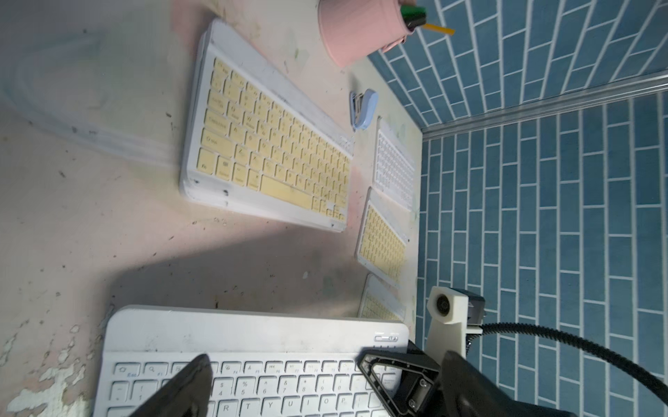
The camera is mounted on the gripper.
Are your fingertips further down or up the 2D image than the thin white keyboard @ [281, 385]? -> The fingertips are further up in the 2D image.
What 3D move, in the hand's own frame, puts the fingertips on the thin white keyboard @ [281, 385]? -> Go 36 mm left, 107 mm down and 50 mm forward.
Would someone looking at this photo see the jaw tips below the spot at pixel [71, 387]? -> No.
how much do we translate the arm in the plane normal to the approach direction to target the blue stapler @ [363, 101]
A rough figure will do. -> Move 63 mm right and 80 mm up.
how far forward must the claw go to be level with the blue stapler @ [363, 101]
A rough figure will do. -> It's 386 mm.
